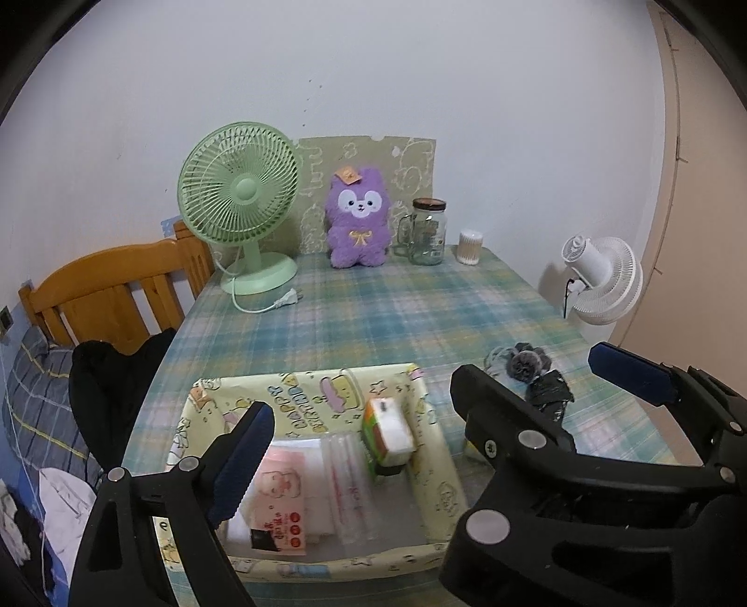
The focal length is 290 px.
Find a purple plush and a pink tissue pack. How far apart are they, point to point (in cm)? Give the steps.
Purple plush: at (357, 220), depth: about 55.8 cm
Pink tissue pack: at (280, 495), depth: about 19.2 cm
Offset in the image plane: about 35.4 cm
Depth offset = 55.8 - 19.2 = 36.6 cm
Total distance = sqrt(offset in the image plane^2 + depth offset^2) = sqrt(35.4^2 + 36.6^2) = 50.9 cm
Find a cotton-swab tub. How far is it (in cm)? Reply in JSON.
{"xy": [469, 241], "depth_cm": 60.5}
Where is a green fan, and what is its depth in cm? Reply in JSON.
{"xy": [241, 210], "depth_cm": 39.4}
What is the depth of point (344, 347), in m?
0.403
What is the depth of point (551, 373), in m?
0.312
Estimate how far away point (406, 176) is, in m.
0.609
